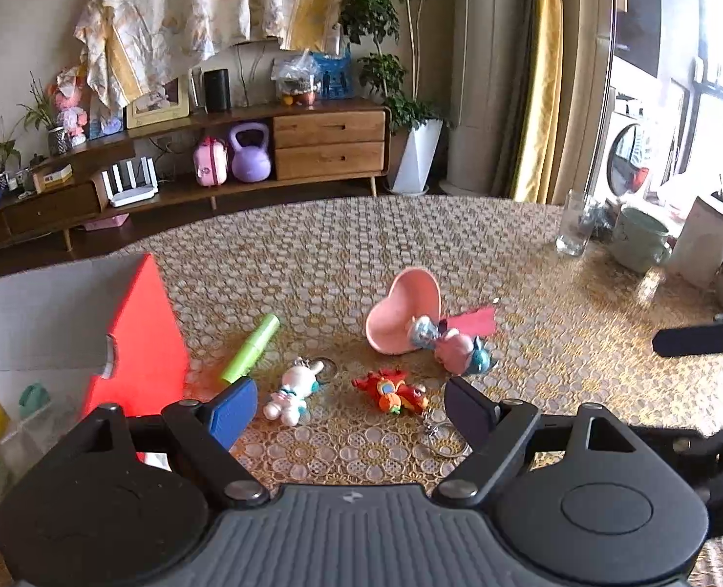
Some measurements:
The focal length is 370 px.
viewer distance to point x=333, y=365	0.29 m.
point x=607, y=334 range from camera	0.32 m.
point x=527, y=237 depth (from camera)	0.49 m.
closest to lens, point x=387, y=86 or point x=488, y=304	Point x=488, y=304.
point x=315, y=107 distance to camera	1.45 m.
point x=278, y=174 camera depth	1.53 m.
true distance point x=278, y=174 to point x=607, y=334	1.47 m.
